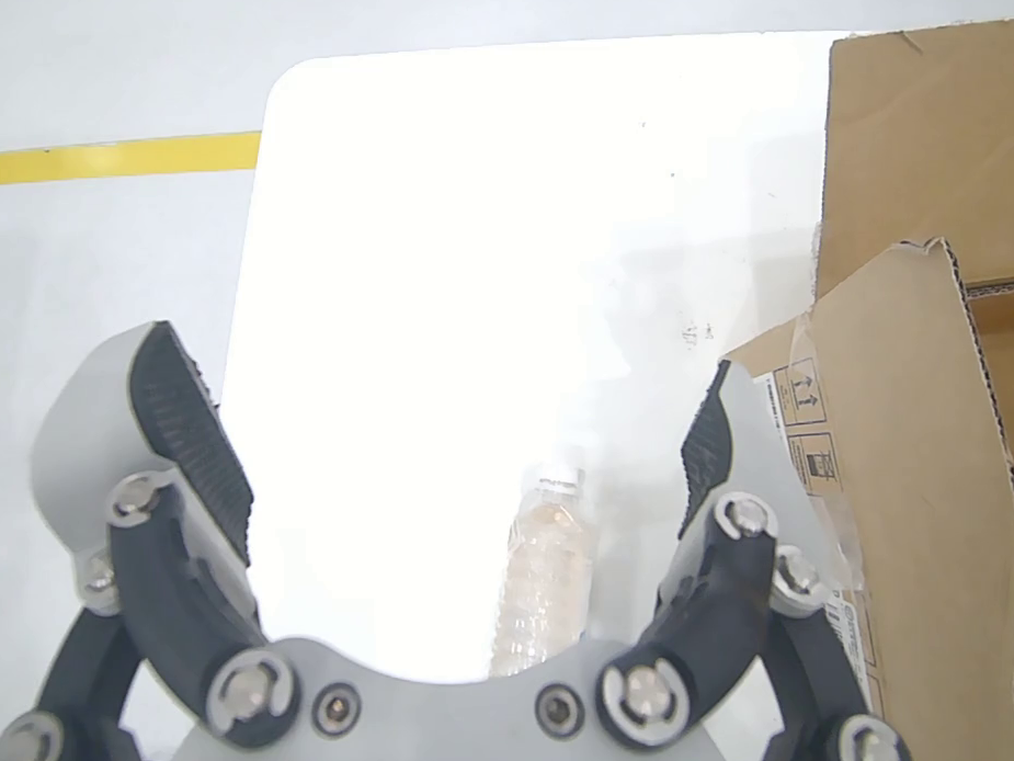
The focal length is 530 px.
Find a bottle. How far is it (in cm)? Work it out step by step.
Location: (544, 575)
Edge pixels: (504, 568), (591, 581)
Span in the image = sqrt((591 - 504)**2 + (581 - 568)**2) = 88 px
Physical span ~ 6.7 cm
Distance from the camera = focal length * physical span / span in the image = 530 * 6.7 / 88 = 40.4 cm
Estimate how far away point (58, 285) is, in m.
1.262
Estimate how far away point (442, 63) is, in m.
0.511
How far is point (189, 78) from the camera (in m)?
1.318
